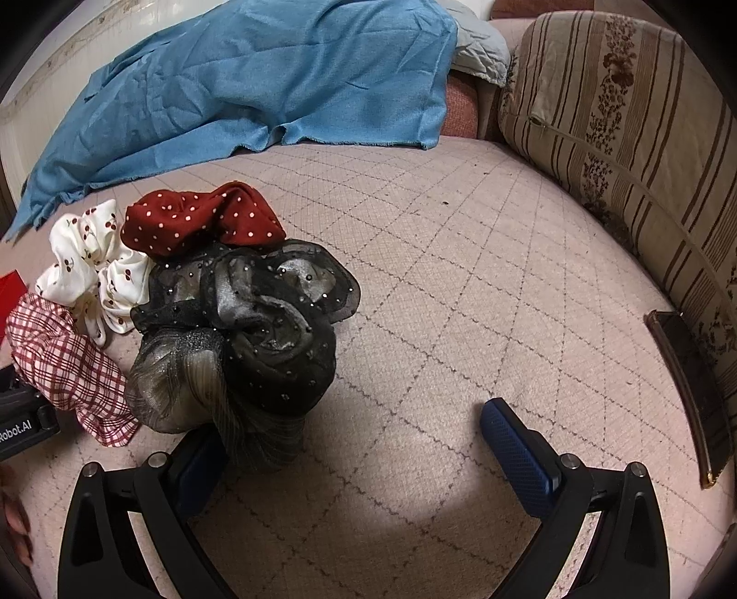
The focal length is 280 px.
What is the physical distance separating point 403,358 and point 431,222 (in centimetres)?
12.1

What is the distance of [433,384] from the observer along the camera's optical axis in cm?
11.8

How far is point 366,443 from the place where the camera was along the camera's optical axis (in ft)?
0.333

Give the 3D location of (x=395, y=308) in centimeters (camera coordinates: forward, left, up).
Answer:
(14.6, -1.6, 0.5)

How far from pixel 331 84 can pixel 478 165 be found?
26.1 centimetres

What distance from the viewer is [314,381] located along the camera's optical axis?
0.079 m

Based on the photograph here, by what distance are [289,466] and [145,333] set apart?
0.248ft

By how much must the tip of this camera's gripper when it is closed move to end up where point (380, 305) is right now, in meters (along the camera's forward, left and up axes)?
(0.018, -0.007, 0.043)

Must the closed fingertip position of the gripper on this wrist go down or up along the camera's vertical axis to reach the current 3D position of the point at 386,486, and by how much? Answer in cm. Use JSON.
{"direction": "down", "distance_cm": 2.5}

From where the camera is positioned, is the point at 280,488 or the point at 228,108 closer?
the point at 280,488

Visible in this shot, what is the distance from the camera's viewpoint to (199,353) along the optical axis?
0.075 m

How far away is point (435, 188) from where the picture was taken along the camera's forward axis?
0.792ft

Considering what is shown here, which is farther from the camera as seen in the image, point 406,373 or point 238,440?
point 406,373

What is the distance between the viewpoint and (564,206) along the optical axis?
0.853 ft

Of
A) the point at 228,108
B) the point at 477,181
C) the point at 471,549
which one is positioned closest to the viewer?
the point at 471,549

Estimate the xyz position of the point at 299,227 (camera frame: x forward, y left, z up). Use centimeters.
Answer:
(19.2, 4.6, 6.5)

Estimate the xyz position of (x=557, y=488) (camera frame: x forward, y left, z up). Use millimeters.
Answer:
(53, -53, -46)

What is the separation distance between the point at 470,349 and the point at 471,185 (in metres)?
0.207

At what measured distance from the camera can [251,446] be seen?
81 millimetres

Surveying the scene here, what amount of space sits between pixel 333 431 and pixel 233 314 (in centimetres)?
5.9

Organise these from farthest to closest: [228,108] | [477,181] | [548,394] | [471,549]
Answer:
[228,108] → [477,181] → [548,394] → [471,549]

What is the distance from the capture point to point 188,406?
0.074 metres

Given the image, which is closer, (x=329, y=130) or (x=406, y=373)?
(x=406, y=373)

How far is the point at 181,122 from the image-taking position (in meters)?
0.300

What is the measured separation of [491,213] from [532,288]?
9.4 centimetres

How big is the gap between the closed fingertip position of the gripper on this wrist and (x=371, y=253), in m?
0.090

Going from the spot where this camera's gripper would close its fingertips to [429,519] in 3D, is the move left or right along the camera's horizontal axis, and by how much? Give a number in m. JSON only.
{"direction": "right", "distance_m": 0.022}
